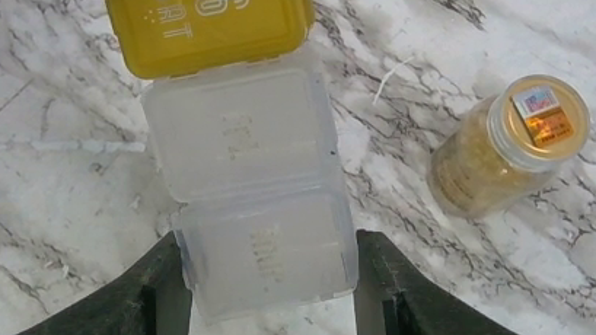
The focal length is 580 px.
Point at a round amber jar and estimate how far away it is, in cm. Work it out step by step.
Position in the image: (510, 146)
Edge pixels: (478, 104), (536, 190)
Size in pixels = sqrt((536 - 478)^2 + (190 - 104)^2) = 104 px
Actual size: about 4.7 cm
Distance from the camera = focal length * actual size / size in pixels = 580 * 4.7 / 104 = 26.2 cm
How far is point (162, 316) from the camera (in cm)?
10.6
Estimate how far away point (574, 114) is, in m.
0.239
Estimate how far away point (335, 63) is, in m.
0.343
